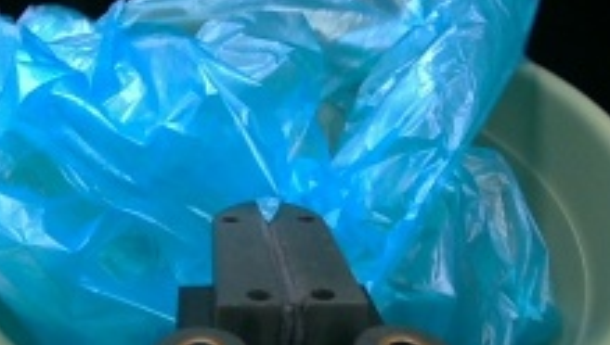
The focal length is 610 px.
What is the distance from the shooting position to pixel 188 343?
7.1cm

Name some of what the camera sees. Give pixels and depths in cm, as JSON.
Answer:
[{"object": "bag", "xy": [157, 118], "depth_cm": 16.0}]

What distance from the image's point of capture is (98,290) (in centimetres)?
14.9

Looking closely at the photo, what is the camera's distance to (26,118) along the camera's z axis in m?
0.15

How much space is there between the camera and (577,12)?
1072mm

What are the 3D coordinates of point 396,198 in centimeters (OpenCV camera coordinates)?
(2.3, 0.7, 15.9)

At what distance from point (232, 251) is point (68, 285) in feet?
0.24

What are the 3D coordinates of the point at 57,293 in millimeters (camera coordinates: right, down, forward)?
(-64, 31, 147)

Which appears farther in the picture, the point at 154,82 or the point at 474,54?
the point at 474,54

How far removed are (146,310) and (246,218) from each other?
54mm

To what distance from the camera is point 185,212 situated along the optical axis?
15.7cm

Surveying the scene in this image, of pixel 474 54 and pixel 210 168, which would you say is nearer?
pixel 210 168

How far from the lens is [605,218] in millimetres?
202

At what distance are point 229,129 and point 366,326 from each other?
9.3 centimetres

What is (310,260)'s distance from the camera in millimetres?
93

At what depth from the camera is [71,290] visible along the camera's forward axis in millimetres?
147

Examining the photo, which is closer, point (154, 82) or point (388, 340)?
point (388, 340)
